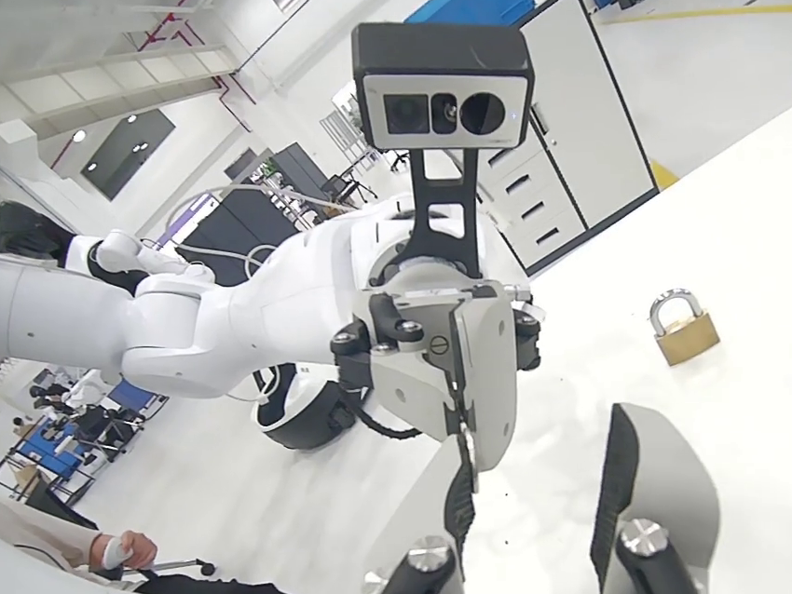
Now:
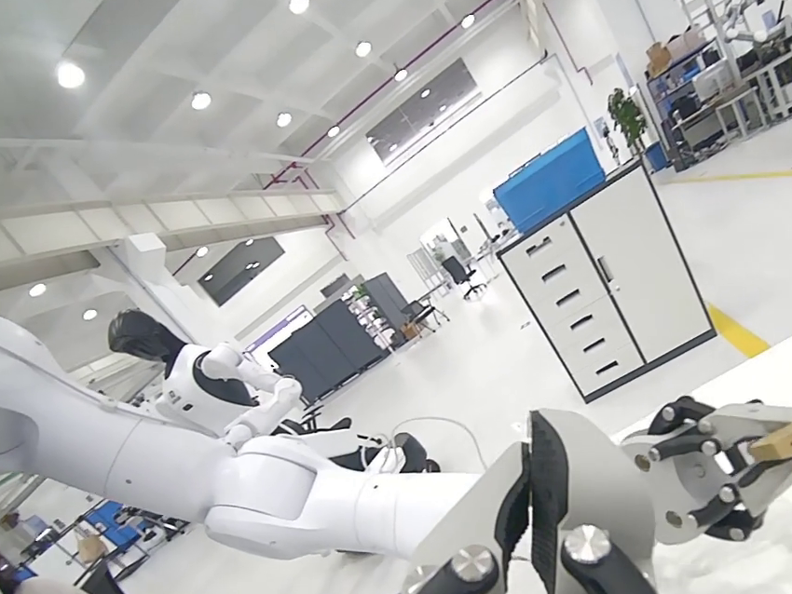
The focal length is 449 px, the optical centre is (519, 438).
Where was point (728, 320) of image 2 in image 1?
[670, 177]
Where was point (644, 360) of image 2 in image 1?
[585, 226]
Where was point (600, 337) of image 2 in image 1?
[538, 201]
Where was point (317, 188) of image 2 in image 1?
[202, 44]
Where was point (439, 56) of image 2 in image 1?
out of view
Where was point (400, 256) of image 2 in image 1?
[311, 122]
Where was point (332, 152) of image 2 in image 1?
out of view
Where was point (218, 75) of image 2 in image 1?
out of view
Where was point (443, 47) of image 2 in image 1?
out of view
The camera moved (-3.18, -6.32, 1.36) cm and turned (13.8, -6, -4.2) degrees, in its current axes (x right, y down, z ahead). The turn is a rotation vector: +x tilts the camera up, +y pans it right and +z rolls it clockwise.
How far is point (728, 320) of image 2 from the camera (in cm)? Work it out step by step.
In image 1: (670, 177)
Lens distortion: small
Corrected for the turn = (670, 177) rotated by (-13.8, 6, 4.2) degrees = (721, 311)
Shift in y = 311 − 320 = -9 px, too small to triangulate
Estimated depth ≈ 235.5 cm
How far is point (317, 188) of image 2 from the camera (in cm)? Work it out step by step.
In image 1: (202, 44)
Lens distortion: too large to triangulate
Estimated depth ≈ 622.7 cm
